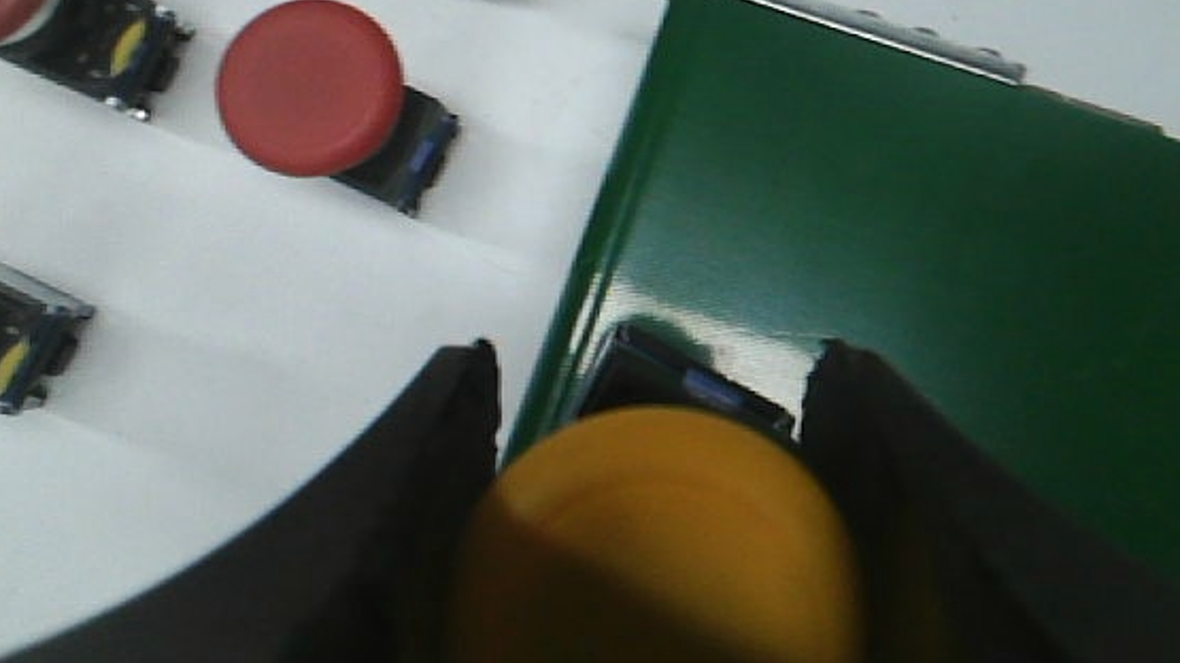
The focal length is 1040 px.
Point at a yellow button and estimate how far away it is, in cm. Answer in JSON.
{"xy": [653, 557], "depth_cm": 9.5}
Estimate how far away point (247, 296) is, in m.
0.284
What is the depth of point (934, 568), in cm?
8.9
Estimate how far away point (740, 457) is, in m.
0.101
